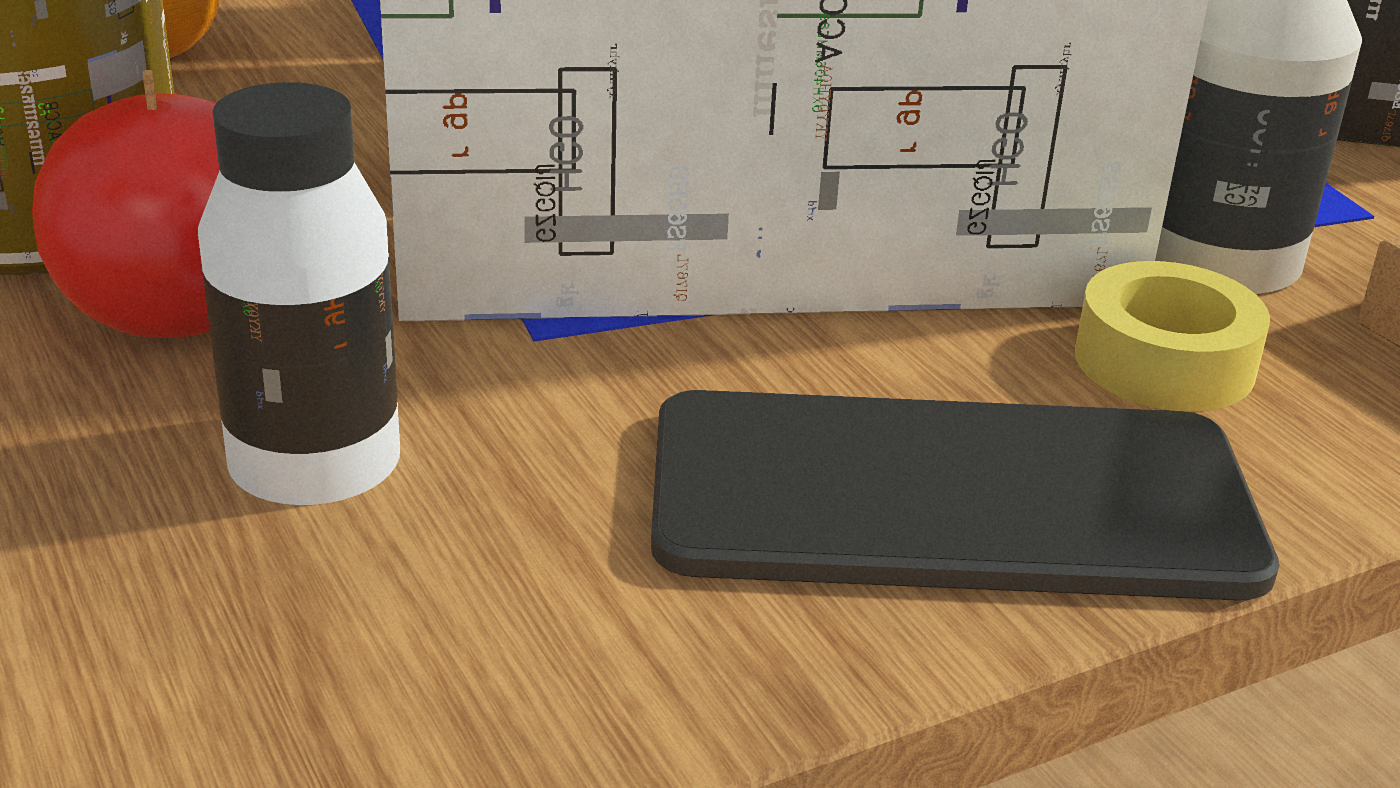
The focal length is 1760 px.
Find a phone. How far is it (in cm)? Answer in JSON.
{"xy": [955, 496], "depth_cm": 42.4}
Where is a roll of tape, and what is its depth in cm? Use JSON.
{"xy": [1167, 356], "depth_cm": 46.7}
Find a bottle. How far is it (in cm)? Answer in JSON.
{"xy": [298, 299], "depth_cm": 39.4}
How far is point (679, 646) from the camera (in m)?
0.386
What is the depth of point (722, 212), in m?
0.488
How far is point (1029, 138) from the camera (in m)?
0.486
